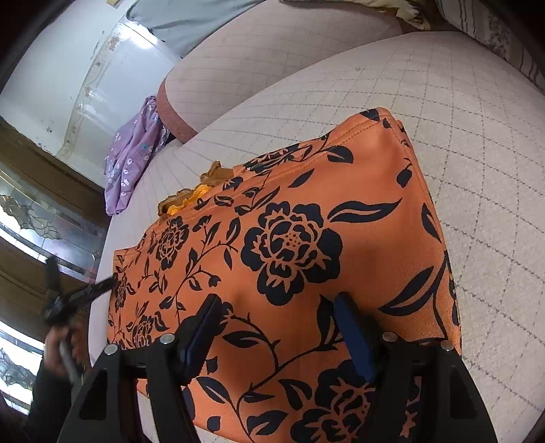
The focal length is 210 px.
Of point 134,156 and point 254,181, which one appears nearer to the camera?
point 254,181

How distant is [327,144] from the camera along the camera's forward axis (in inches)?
6.40

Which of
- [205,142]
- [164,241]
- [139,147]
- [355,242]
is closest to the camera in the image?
[355,242]

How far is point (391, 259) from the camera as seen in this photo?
0.324 ft

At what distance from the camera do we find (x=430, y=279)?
3.18 inches

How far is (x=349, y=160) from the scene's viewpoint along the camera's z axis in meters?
0.142

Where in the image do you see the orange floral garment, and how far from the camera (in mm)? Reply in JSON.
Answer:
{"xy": [306, 218], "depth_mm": 143}

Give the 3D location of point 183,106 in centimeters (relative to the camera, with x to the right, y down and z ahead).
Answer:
(-24.7, -35.6, 44.6)

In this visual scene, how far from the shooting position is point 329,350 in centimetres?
10.0

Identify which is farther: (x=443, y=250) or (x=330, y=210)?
(x=330, y=210)

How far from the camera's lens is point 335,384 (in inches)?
3.53

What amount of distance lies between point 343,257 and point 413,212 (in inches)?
1.92

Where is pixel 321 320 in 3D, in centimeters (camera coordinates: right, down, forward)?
(2.5, 4.5, 11.0)

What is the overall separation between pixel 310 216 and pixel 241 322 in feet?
0.284

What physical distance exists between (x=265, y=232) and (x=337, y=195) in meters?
0.060

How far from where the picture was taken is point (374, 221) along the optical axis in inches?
4.43

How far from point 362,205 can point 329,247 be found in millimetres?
34

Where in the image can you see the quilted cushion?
(459, 119)

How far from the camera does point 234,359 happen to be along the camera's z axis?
0.124m
